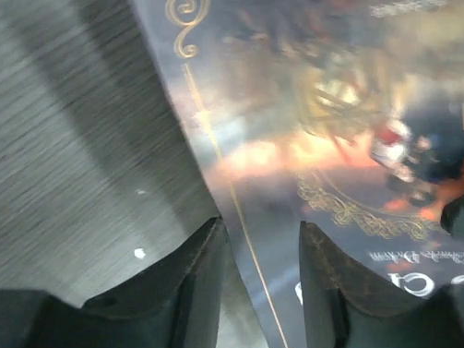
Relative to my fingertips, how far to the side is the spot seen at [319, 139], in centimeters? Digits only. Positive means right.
+2.2
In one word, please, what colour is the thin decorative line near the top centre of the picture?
Gold
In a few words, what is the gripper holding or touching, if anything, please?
Perhaps the edge of a dark, glossy item
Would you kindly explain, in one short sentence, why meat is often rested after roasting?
Resting helps the meat keep its juices when it is cut.
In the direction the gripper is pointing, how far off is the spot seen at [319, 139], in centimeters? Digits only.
2.0
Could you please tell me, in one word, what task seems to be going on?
Grasping
